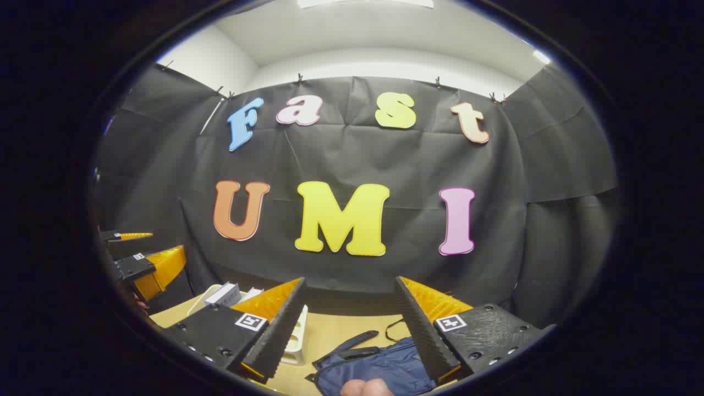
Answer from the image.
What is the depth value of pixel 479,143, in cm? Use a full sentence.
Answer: Pixel 479,143 lies at roughly 64.9 centimeters from the camera.
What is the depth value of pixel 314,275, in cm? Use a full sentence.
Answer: Pixel 314,275 lies at roughly 66.8 centimeters from the camera.
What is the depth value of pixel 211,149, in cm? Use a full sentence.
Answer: Pixel 211,149 lies at roughly 79.4 centimeters from the camera.
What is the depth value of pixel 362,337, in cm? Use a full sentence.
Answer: Pixel 362,337 lies at roughly 54.5 centimeters from the camera.
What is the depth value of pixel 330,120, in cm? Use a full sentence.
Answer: Pixel 330,120 lies at roughly 74.3 centimeters from the camera.
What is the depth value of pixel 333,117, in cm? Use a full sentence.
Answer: Pixel 333,117 lies at roughly 74.5 centimeters from the camera.
